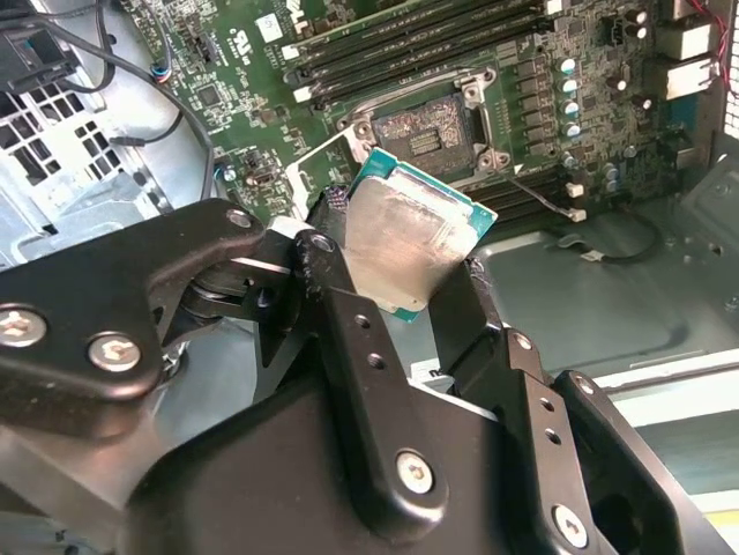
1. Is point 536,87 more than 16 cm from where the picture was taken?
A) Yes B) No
A
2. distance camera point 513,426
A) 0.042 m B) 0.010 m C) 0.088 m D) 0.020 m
C
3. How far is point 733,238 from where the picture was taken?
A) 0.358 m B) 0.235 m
B
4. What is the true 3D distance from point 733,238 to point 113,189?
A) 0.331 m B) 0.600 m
A
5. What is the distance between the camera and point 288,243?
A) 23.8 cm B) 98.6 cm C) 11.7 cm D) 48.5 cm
C
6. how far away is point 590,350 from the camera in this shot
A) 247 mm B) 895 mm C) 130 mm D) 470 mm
A
